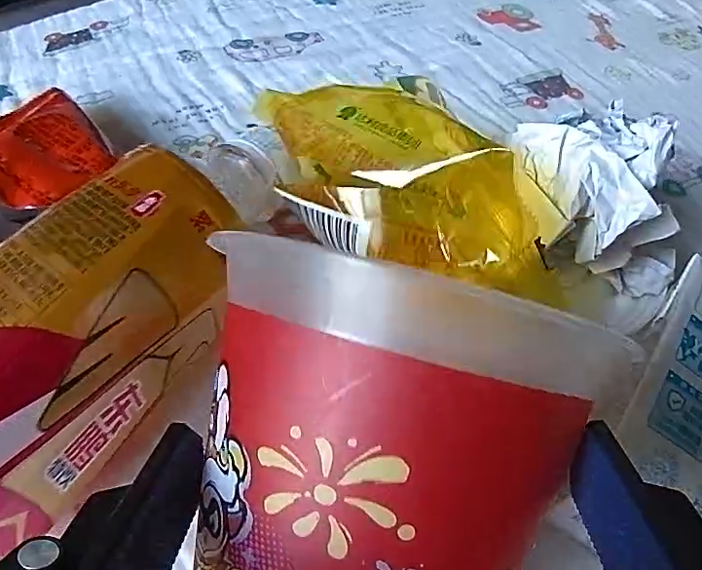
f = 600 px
[request] Tell me: the point at (599, 260) or the point at (94, 547), which is nearer the camera? Use a full sentence.
[reply] Depth-wise, of the point at (599, 260) and the point at (94, 547), the nearer is the point at (94, 547).
[request] What's the camera depth reading for the point at (45, 544) in mm? Use a full sentence.
[reply] The distance between the lens and the point at (45, 544) is 75 millimeters.
[request] So which is further, the point at (675, 356) or the point at (608, 502)? Use a full sentence.
[reply] Given the point at (675, 356) and the point at (608, 502), the farther one from the lens is the point at (675, 356).
